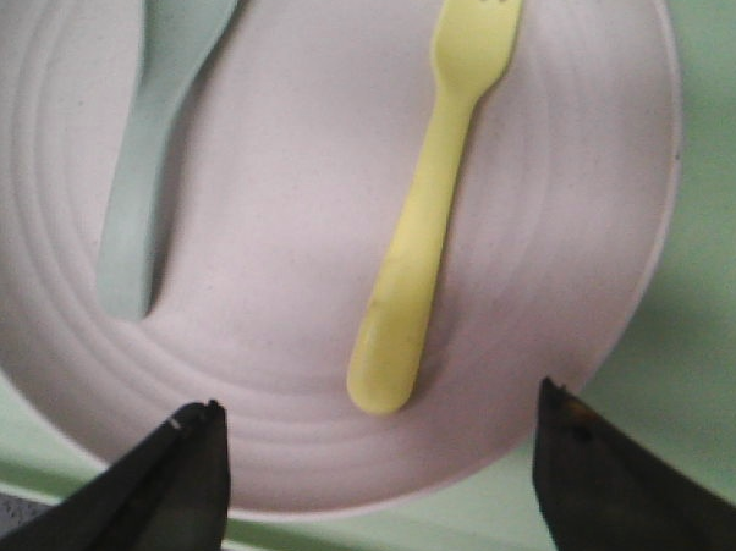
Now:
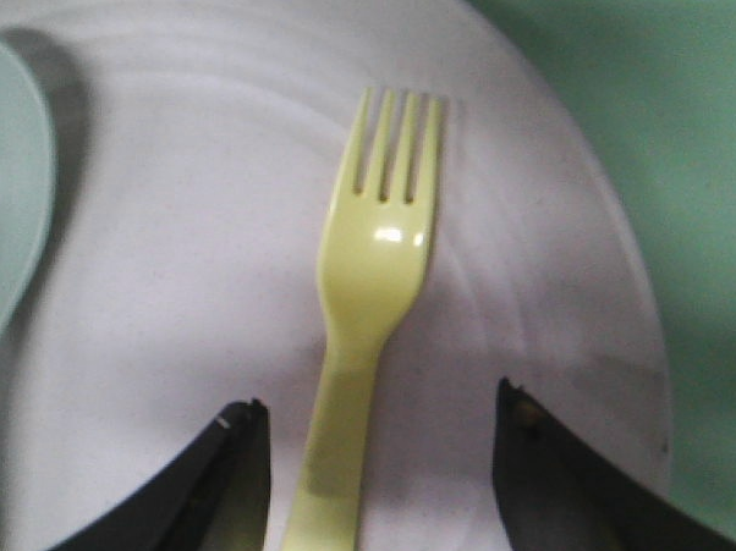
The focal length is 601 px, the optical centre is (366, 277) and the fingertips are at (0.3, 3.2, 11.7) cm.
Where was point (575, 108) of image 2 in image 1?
out of view
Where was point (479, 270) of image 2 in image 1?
[549, 60]
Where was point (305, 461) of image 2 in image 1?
[413, 183]
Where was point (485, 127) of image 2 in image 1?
out of view
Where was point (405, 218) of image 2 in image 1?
[495, 11]
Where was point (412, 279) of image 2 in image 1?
[500, 60]
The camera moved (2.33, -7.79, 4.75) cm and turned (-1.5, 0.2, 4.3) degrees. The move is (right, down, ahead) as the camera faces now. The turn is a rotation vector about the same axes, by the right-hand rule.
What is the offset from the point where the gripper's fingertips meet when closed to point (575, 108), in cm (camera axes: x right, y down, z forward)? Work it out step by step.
Match in image 1: out of view, so can't triangulate
Estimated depth ~ 14.8 cm
Right of the camera = (x - centre x) * depth / focal length = (575 - 366) * 14.8 / 601 = 5.1 cm
Down from the camera = (y - centre y) * depth / focal length = (108 - 277) * 14.8 / 601 = -4.2 cm
From the fingertips = (right, down, depth) - fingertips = (5.1, -4.2, 14.8) - (0.3, 3.2, 11.7) = (4.8, -7.4, 3.1) cm
Is that point where the fingertips would close? no
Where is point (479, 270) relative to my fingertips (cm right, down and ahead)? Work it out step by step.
Match in image 1: (549, 60)
Lens distortion: small
Without the rotation = (549, 60) rotated by (1.5, -0.2, -4.3) degrees = (531, 29)
Disparity in y = 29 - 270 = -241 px
Pixels from centre = 29 - 277 = -248 px
Depth = (focal length * move down - pixels from centre * move ahead) / disparity = (601 * (-7.79) - (-248) * 4.75) / (-241) = (-4681.79 - (-1178)) / (-241) = -3503.79 / (-241) = 14.5 cm
Right of the camera = (x - centre x) * depth / focal length = (479 - 366) * 14.5 / 601 = 2.7 cm
Down from the camera = (y - centre y) * depth / focal length = (270 - 277) * 14.5 / 601 = -0.2 cm
From the fingertips = (right, down, depth) - fingertips = (2.7, -0.2, 14.5) - (0.3, 3.2, 11.7) = (2.4, -3.4, 2.8) cm
Is that point where the fingertips would close? no
